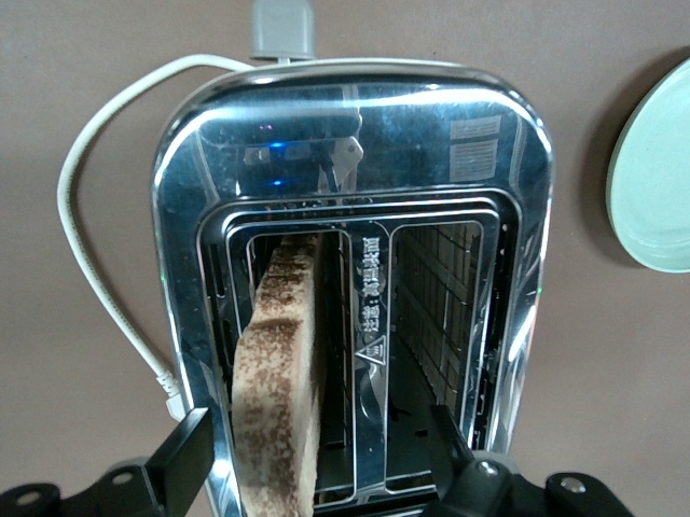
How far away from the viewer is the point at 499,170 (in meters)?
0.153

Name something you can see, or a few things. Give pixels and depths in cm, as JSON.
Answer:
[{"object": "toasted bread slice", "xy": [283, 397], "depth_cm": 12.8}]

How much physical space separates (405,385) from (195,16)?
267 millimetres

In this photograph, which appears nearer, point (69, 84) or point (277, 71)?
point (277, 71)

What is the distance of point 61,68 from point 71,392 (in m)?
0.256

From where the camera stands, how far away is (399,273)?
246 millimetres

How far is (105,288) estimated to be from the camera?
0.324 meters

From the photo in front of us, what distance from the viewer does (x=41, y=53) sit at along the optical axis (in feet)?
0.869

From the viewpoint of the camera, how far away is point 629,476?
0.530m

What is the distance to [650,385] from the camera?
18.66 inches

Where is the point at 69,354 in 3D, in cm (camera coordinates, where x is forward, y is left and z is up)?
(34.0, 22.9, -7.6)

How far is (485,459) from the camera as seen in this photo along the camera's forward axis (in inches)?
4.66

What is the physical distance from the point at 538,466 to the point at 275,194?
507mm

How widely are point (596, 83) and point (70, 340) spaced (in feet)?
1.556

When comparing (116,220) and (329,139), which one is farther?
(116,220)

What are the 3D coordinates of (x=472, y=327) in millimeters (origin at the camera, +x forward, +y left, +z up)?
(180, -54, -28)

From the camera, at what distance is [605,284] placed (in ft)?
1.345

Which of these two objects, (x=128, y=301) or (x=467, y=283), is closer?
(x=467, y=283)
